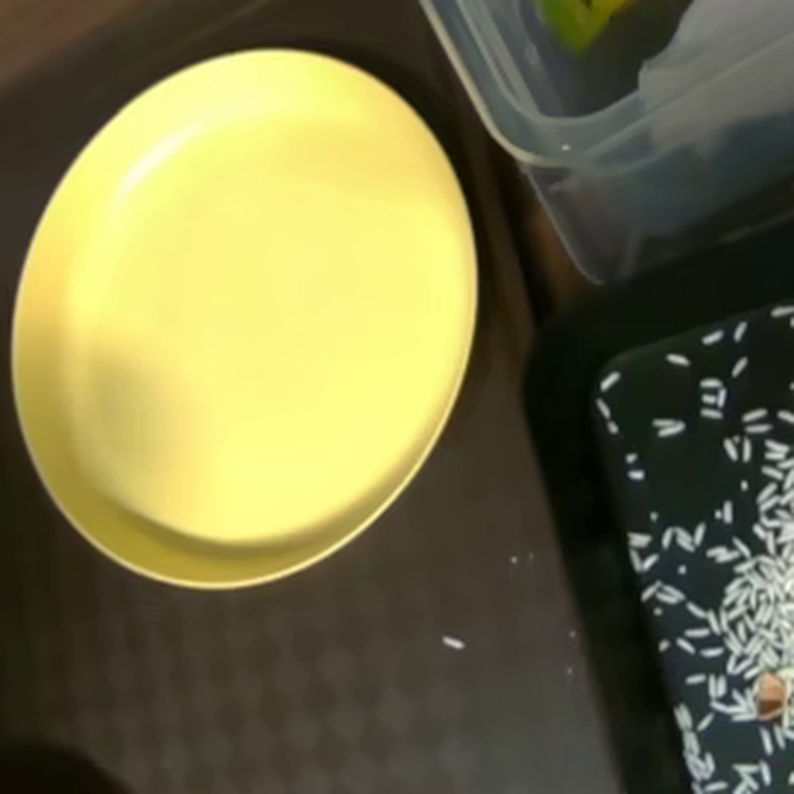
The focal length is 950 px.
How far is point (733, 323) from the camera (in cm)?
27.4
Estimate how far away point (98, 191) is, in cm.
36.1
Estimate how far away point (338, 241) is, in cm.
32.3
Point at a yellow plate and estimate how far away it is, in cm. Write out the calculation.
Position in the image: (241, 323)
Opposite edges: (143, 569), (344, 66)
Size in the image = √((344 - 143)² + (569 - 66)²) = 542 px
Physical size ≈ 18.6 cm
Depth = focal length × physical size / size in the image = 950 × 18.6 / 542 = 32.6 cm
